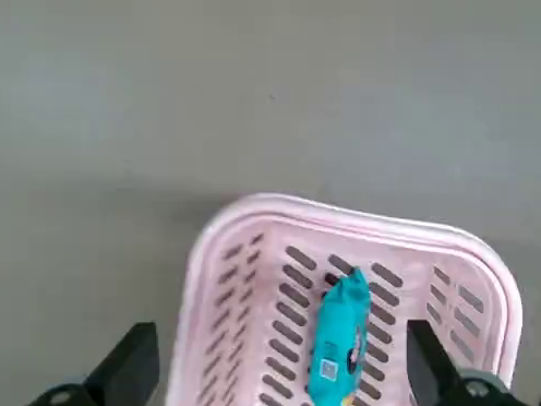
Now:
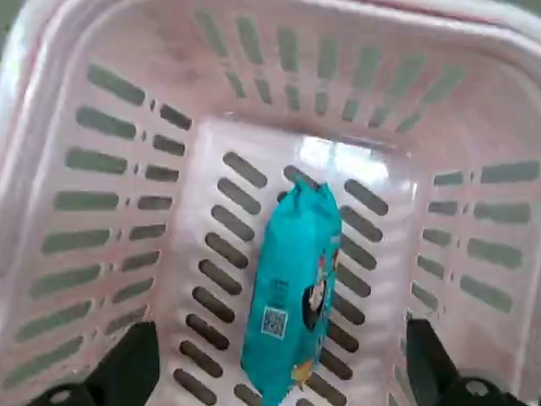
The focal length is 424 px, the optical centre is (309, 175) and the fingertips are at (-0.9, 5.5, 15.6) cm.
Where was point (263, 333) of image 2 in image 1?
[321, 376]
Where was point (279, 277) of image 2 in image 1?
[330, 341]
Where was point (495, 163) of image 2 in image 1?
[465, 287]
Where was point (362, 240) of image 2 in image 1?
[385, 305]
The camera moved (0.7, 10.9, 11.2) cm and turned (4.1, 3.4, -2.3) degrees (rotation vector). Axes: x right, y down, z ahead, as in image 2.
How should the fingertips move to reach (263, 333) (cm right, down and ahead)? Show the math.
Same point in image 1: (321, 376)
Lens distortion: small
Without the rotation = (321, 376) rotated by (-4.1, -3.4, 2.3) degrees = (287, 415)
Disparity in y = 415 - 333 = 82 px
Pixels from centre = 415 - 175 = 240 px
Depth = (focal length * move down - pixels from centre * move ahead) / disparity = (424 * 10.9 - 240 * 11.2) / 82 = (4621.6 - 2688) / 82 = 1933.6 / 82 = 23.6 cm
Right of the camera = (x - centre x) * depth / focal length = (263 - 309) * 23.6 / 424 = -2.6 cm
Down from the camera = (y - centre y) * depth / focal length = (333 - 175) * 23.6 / 424 = 8.8 cm
Offset = (right, down, depth) - fingertips = (-2.6, 8.8, 23.6) - (-0.9, 5.5, 15.6) = (-1.7, 3.3, 8.0) cm
Between the fingers? no
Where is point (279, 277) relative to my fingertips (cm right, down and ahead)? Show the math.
Same point in image 1: (330, 341)
Lens distortion: small
Without the rotation = (330, 341) rotated by (-4.1, -3.4, 2.3) degrees = (298, 377)
Disparity in y = 377 - 277 = 100 px
Pixels from centre = 377 - 175 = 202 px
Depth = (focal length * move down - pixels from centre * move ahead) / disparity = (424 * 10.9 - 202 * 11.2) / 100 = (4621.6 - 2262.4) / 100 = 2359.2 / 100 = 23.6 cm
Right of the camera = (x - centre x) * depth / focal length = (279 - 309) * 23.6 / 424 = -1.7 cm
Down from the camera = (y - centre y) * depth / focal length = (277 - 175) * 23.6 / 424 = 5.7 cm
Offset = (right, down, depth) - fingertips = (-1.7, 5.7, 23.6) - (-0.9, 5.5, 15.6) = (-0.8, 0.2, 8.0) cm
Between the fingers? no
